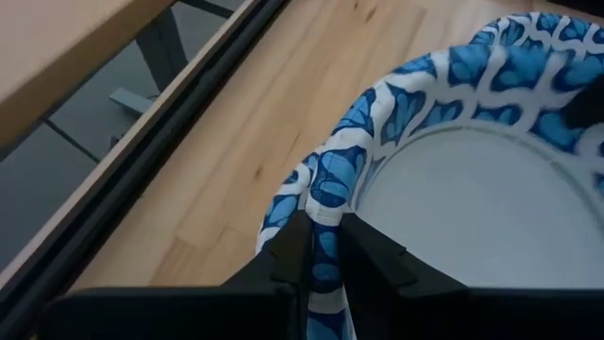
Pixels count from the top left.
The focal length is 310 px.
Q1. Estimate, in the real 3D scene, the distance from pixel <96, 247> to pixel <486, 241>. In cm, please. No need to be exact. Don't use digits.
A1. Twenty-two centimetres.

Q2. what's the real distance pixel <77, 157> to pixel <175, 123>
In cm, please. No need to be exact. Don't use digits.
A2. Six centimetres.

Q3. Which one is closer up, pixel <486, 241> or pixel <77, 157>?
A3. Pixel <486, 241>.

